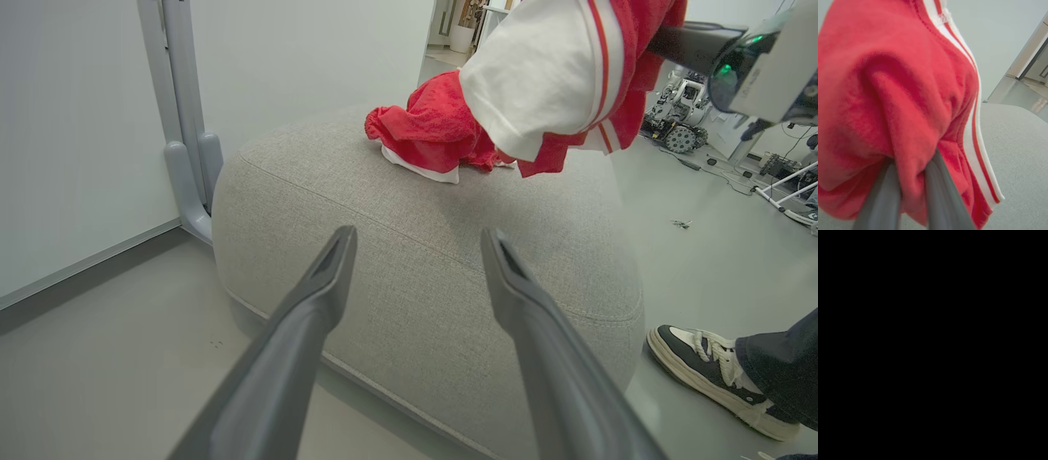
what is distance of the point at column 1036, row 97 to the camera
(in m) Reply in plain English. Close to 3.56 m.
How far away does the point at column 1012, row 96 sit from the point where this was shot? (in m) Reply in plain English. Looks like 2.93 m.
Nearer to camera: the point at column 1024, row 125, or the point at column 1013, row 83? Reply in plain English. It's the point at column 1024, row 125.
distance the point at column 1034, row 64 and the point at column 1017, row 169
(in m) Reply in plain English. About 4.35 m.
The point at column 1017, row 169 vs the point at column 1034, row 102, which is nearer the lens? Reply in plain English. The point at column 1017, row 169, I think.
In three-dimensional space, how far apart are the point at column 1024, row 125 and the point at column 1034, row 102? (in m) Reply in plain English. They're about 2.89 m apart.
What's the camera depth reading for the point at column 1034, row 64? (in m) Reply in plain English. Around 4.00 m.
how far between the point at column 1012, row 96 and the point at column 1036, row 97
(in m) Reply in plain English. I get 0.99 m.
